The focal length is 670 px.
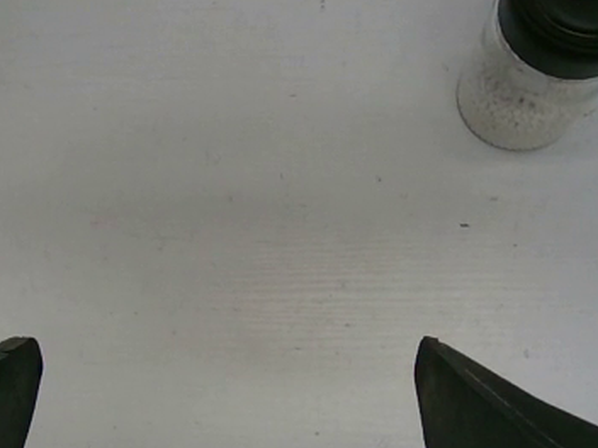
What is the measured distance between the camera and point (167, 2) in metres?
0.40

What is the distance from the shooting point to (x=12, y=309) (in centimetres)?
36.1

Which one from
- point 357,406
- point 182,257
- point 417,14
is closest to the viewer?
point 357,406

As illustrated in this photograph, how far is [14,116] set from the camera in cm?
38.9

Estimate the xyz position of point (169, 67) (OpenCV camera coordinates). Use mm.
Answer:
(-76, -91, 392)

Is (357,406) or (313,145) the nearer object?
(357,406)

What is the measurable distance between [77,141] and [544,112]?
25.2 centimetres

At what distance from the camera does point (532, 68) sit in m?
0.29

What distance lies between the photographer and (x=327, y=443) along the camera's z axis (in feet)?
1.11

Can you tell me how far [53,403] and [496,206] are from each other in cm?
26.2

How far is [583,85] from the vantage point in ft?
0.96

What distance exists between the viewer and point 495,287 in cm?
35.5

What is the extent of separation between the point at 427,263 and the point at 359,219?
0.142 feet

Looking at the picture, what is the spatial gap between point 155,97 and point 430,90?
0.16m

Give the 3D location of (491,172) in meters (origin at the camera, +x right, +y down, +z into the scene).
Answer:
(0.103, -0.027, 0.370)

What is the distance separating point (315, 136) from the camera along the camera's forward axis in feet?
1.24

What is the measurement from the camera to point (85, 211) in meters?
0.37

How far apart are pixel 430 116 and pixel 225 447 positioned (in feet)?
0.69

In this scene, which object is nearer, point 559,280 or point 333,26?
point 559,280

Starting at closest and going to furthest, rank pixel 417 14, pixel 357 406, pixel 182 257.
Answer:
pixel 357 406 → pixel 182 257 → pixel 417 14

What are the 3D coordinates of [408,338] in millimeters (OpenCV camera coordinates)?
(57, 60, 350)

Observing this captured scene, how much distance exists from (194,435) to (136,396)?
0.04m

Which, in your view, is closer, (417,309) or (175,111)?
(417,309)
